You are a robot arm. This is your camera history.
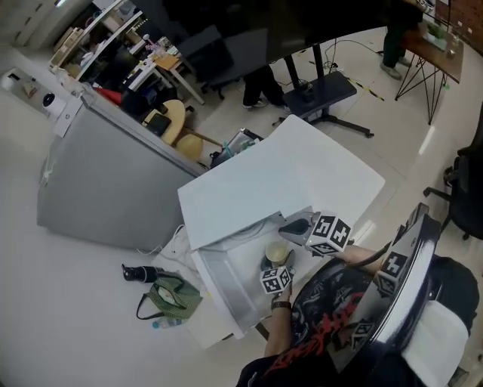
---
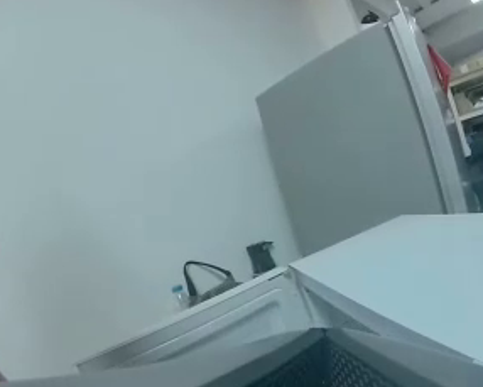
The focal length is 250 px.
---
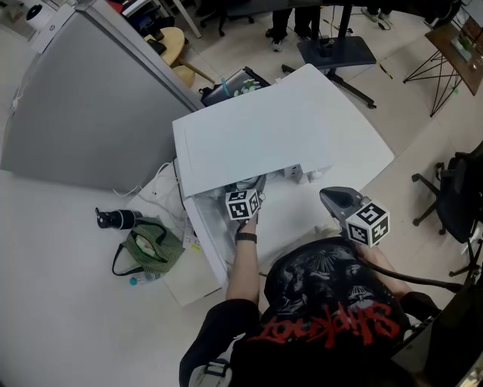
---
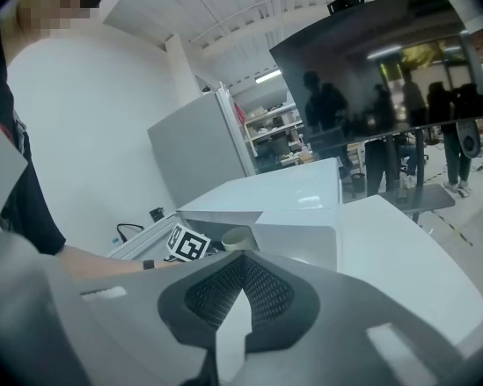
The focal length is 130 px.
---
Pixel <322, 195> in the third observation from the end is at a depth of 74.1 centimeters.
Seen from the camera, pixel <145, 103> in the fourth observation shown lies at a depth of 79.9 centimeters.
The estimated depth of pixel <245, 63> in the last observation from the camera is 203.7 centimeters.
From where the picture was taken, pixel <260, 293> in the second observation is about 37.8 centimeters away.
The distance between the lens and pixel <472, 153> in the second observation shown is 154.6 centimeters.
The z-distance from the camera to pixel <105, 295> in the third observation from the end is 69.5 centimeters.
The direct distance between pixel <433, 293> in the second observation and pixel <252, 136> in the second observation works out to 89.5 centimeters.
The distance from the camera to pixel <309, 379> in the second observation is 7.9 centimeters.
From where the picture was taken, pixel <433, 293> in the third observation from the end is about 15.8 centimeters away.
